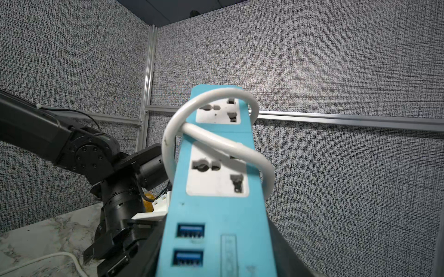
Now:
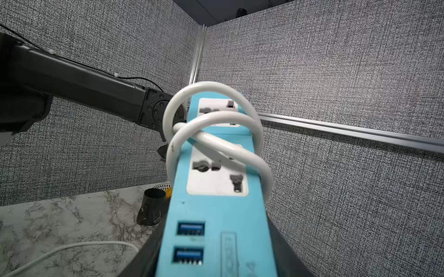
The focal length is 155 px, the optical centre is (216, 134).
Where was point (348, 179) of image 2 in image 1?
[294, 158]
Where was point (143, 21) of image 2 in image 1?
[79, 20]
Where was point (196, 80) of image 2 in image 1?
[152, 83]
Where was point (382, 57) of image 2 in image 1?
[307, 53]
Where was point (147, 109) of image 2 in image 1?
moved
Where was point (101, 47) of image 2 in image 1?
[26, 50]
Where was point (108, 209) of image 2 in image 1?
[56, 237]
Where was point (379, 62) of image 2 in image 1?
[305, 57]
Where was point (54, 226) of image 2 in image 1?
out of view
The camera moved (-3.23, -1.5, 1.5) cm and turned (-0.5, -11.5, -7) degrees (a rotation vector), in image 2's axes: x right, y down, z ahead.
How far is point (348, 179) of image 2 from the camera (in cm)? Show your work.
Match in image 1: (294, 158)
Lens distortion: small
Corrected for the turn = (294, 158) rotated by (0.5, 11.5, 7) degrees = (334, 172)
Disparity in x = 334 - 348 = -14 px
Pixels from centre = 334 - 216 = 118 px
Depth = (focal length · move right - pixels from centre · move ahead) / disparity = (155 · (-3.23) - 118 · 1.5) / (-14) = (-500.65 - 177) / (-14) = -677.65 / (-14) = 48.4 cm
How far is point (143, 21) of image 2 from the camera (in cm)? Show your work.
Match in image 1: (79, 20)
Lens distortion: small, but non-square pixels can throw off triangulation
Depth ≈ 76.8 cm
